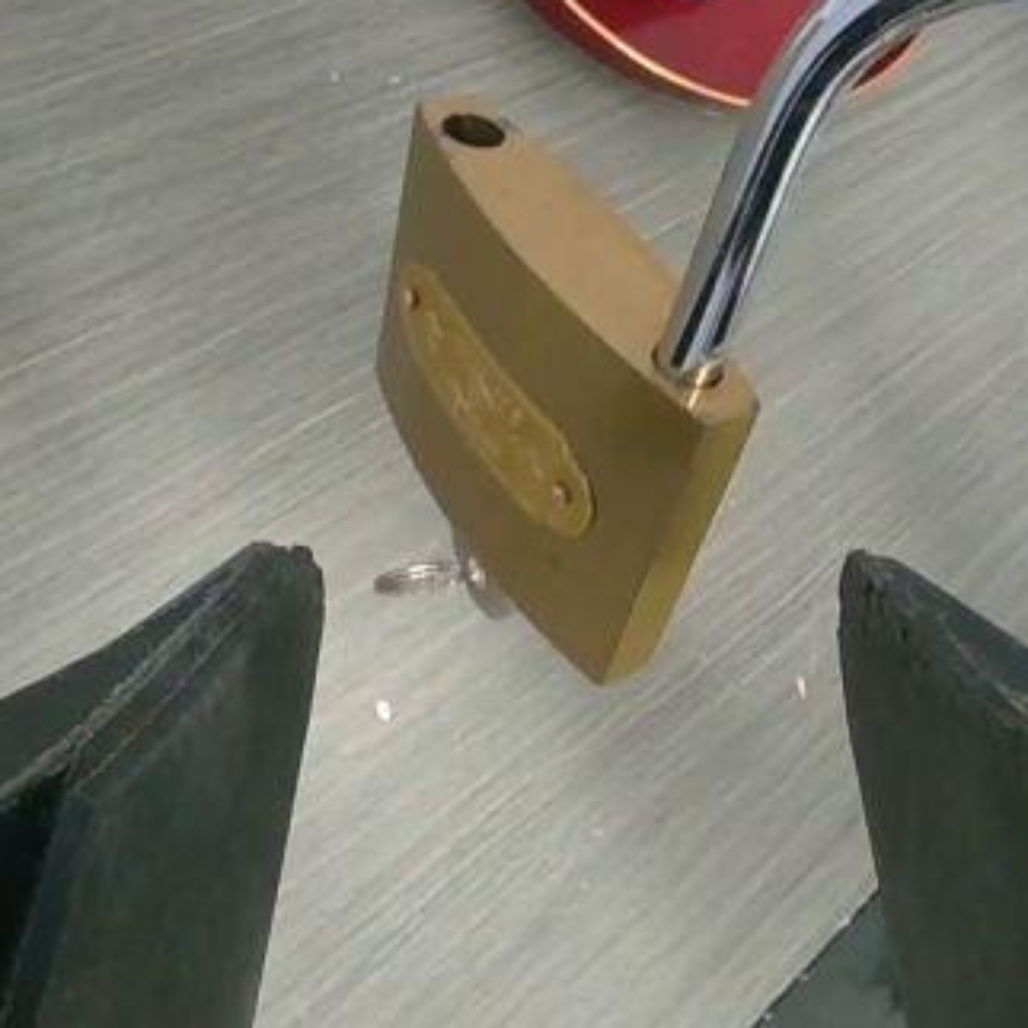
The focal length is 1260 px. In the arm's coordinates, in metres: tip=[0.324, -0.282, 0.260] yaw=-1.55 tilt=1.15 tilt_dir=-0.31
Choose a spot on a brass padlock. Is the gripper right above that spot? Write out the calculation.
Brass padlock: at (541, 435)
Spot straight below the gripper: (62, 608)
Offset right in the image ≈ 0.003 m
Offset up in the image ≈ 0.019 m
Image right, in the arm's axes = (cos(yaw), sin(yaw)) = (cos(-1.55), sin(-1.55)) = (0.021, -1.000)
Image up, in the arm's axes = (-sin(yaw), cos(yaw)) = (1.000, 0.021)
Move = offset right · image right + offset up · image up = 0.003 · (0.021, -1.000) + 0.019 · (1.000, 0.021) = (0.019, -0.003) m
New position = tip + move = (0.324, -0.282) + (0.019, -0.003) = (0.343, -0.285) m
Length of the move = √(0.019² + (-0.003)²) = 0.019 m
Lined up (within 0.02 m)? 0.019 < 0.02, so yes
